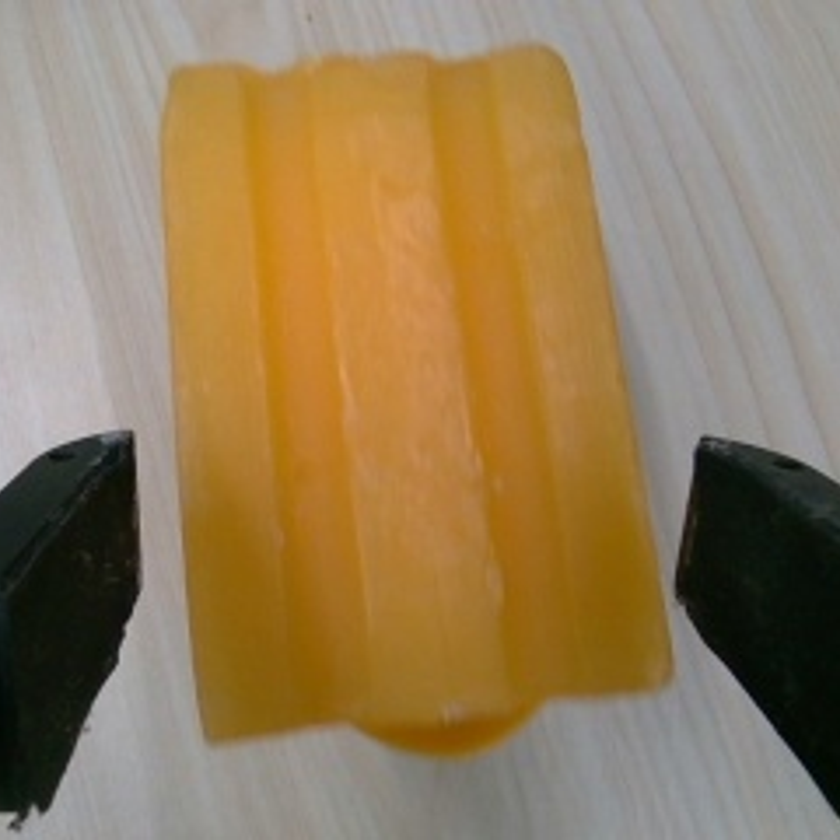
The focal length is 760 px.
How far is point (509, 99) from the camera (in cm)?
12.3
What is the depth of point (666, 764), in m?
0.190
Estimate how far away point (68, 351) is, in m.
0.204
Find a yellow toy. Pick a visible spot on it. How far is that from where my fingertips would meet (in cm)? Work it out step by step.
Where the fingertips would meet: pixel (395, 463), depth ≈ 11.2 cm
Yellow toy: pixel (407, 383), depth ≈ 11.6 cm
Ahead = object depth - fingertip depth = 11.6 - 11.2 = 0.4 cm
Right of the fingertips ≈ 0.2 cm
Down from the fingertips ≈ -1.2 cm
Total distance = √(ahead² + right² + down²) = √(0.4² + 0.2² + (-1.2)²) = 1.3 cm
